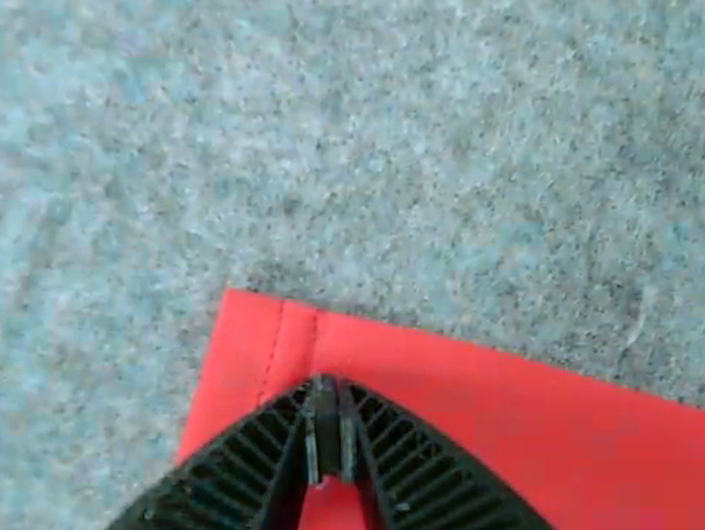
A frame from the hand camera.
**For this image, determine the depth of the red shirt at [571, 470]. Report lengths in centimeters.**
roughly 13.2 centimeters

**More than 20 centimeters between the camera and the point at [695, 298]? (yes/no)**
no

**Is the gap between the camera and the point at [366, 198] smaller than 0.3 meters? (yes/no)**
yes

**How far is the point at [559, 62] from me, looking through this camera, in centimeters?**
roughly 14.0 centimeters

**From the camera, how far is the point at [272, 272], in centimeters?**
roughly 13.2 centimeters

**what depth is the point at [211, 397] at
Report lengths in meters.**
roughly 0.129 meters

